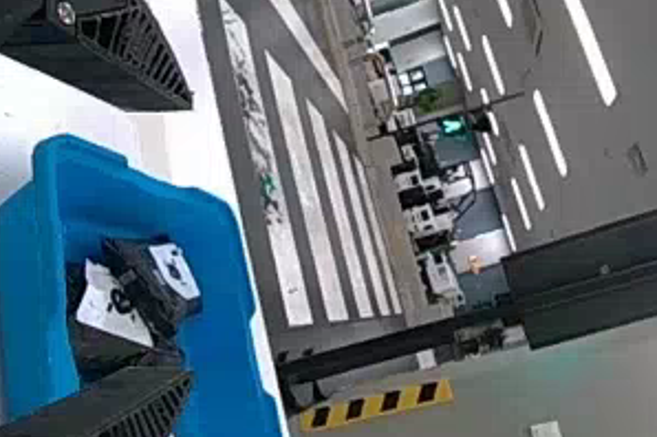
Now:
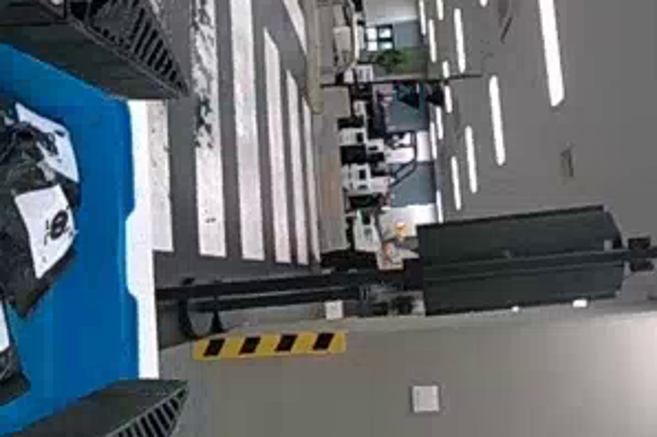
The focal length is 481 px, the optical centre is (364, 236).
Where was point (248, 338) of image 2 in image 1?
[351, 402]
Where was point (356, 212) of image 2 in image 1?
[426, 253]
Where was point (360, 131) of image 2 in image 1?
[414, 173]
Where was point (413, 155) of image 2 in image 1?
[471, 185]
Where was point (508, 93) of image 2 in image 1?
[555, 104]
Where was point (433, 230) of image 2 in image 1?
[521, 259]
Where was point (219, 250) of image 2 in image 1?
[306, 318]
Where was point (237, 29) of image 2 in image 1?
[282, 105]
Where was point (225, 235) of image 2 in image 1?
[309, 302]
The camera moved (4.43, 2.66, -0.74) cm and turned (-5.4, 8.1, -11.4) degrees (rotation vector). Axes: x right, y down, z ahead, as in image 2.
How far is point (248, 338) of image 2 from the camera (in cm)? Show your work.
Same point in image 1: (351, 402)
Lens distortion: small
With the camera's turn undone = (351, 402) rotated by (5.4, -8.1, 11.4) degrees = (256, 343)
Parallax in x = 256 - 248 = 8 px, too small to triangulate
Depth by eye ≈ 247.5 cm
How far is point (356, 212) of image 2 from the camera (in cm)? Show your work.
Same point in image 1: (426, 253)
Lens distortion: small
With the camera's turn undone = (426, 253) rotated by (5.4, -8.1, 11.4) degrees = (358, 213)
Parallax in x = 358 - 356 = 2 px, too small to triangulate
Depth by eye ≈ 896.1 cm
